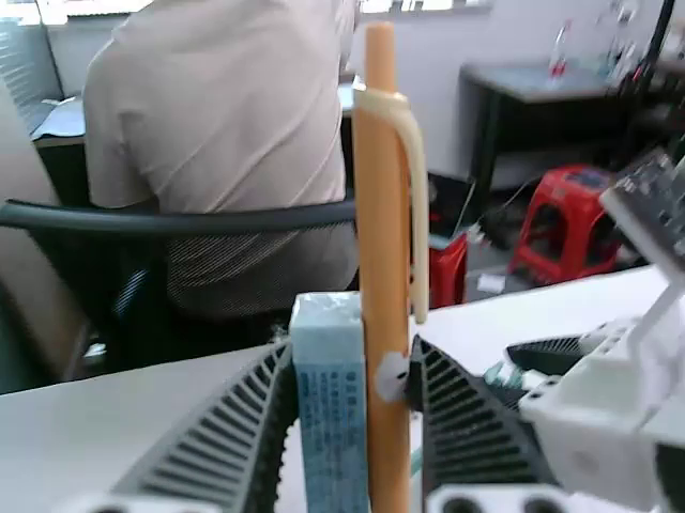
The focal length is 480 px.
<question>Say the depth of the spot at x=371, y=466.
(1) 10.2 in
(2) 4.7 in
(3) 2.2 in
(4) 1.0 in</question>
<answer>(2) 4.7 in</answer>
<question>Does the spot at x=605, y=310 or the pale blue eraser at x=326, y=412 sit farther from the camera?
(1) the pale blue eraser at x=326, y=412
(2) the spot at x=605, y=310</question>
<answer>(2) the spot at x=605, y=310</answer>
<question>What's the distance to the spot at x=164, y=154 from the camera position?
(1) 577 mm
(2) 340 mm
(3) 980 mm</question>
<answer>(1) 577 mm</answer>
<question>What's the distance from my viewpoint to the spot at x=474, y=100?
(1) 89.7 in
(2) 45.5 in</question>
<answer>(1) 89.7 in</answer>
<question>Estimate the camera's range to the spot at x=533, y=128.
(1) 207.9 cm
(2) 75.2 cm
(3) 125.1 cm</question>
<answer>(1) 207.9 cm</answer>
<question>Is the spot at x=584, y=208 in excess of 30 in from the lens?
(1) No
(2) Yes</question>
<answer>(2) Yes</answer>
